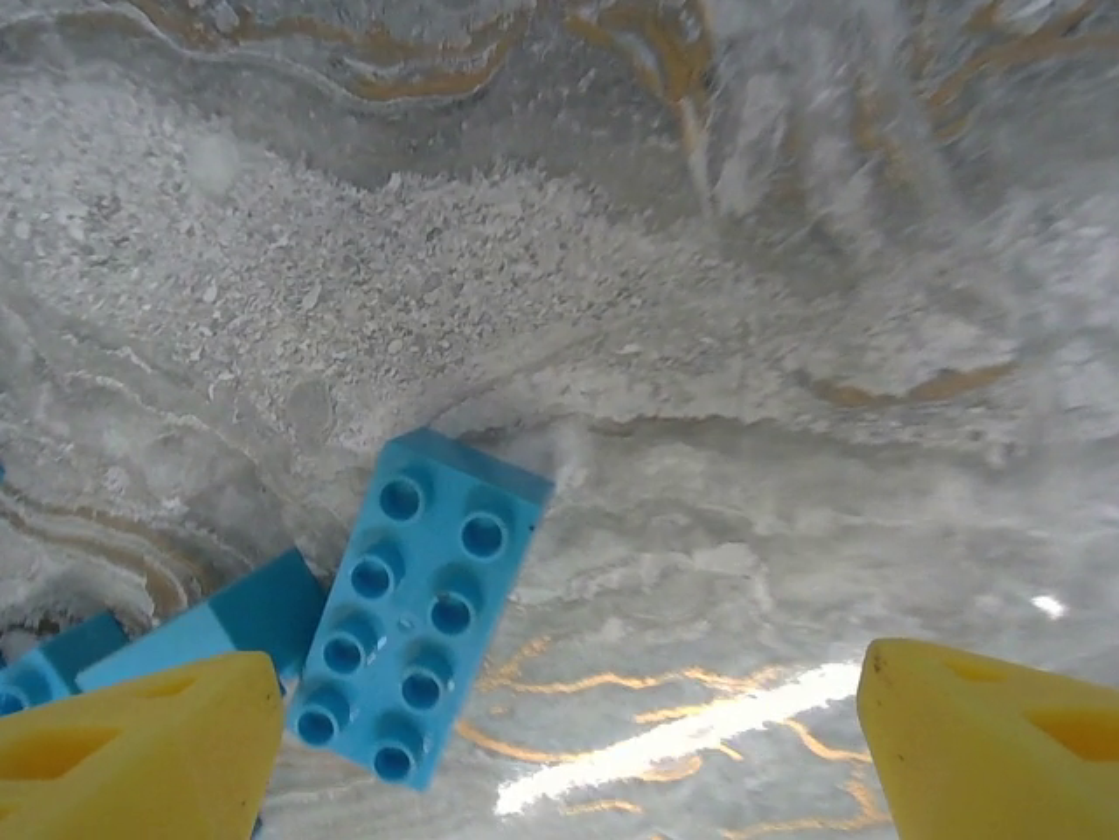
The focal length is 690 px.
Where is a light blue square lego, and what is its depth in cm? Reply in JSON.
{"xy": [448, 517], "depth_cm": 12.4}
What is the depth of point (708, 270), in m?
0.132
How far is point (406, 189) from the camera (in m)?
0.137
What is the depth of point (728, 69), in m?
0.127
